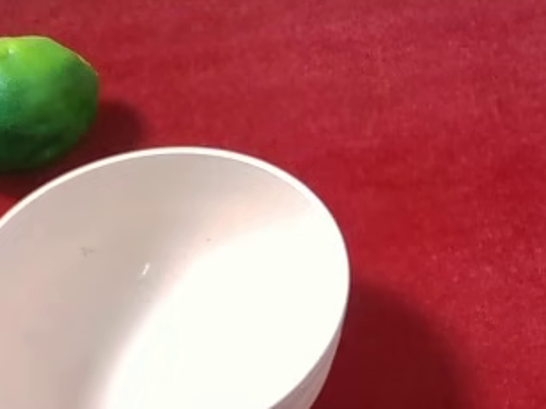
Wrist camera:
Measured in 3D, the distance from the spot at (70,236) to the spot at (327,216) is 11.4 cm.
From the viewpoint of this photo, the spot at (538,395) is 43.4 cm away.
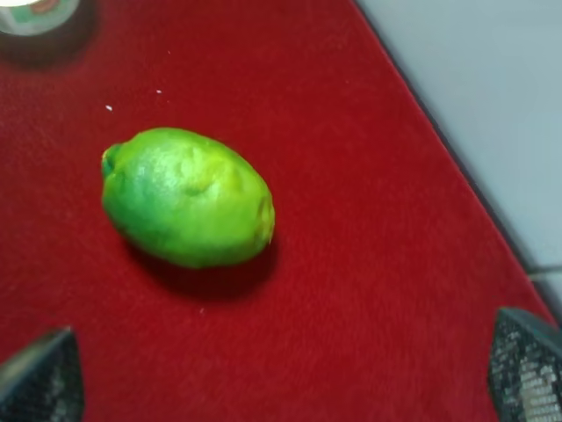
Measured in 3D, the distance from the spot at (78,141) to the spot at (205,115) is 6.8 cm.
From the viewpoint of this photo, the spot at (342,142) is 30.6 cm away.
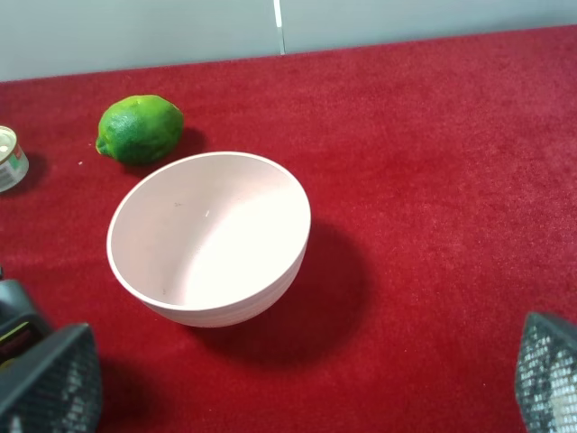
Measured in 3D, the distance from the spot at (57,213) to the spot at (232,170) is 18.1 cm.
From the viewpoint of this photo, the spot at (232,170) is 45.7 cm away.
